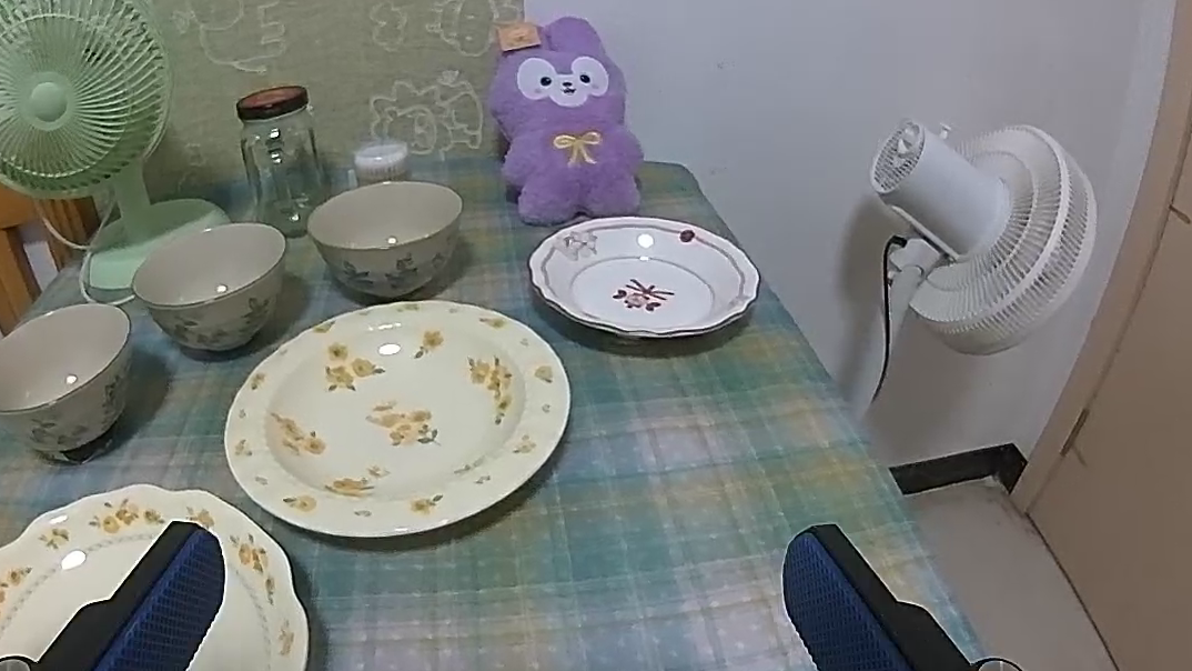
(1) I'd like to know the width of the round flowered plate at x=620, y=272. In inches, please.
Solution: roughly 6.8 in
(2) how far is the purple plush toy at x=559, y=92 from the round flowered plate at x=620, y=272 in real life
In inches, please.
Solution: roughly 7.8 in
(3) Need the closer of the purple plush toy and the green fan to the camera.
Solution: the green fan
